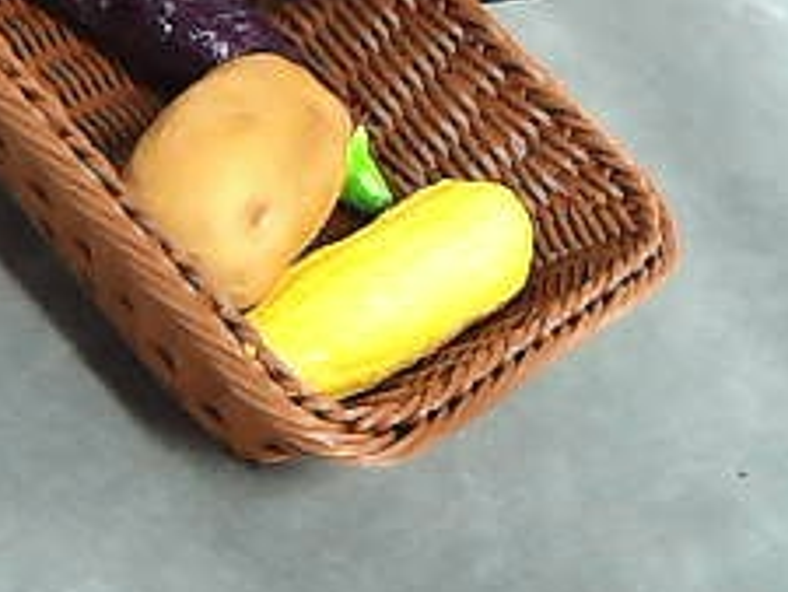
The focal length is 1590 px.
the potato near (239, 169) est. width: 5.6 centimeters
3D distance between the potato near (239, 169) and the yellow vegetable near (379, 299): 5.6 centimeters
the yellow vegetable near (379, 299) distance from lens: 46.3 centimeters
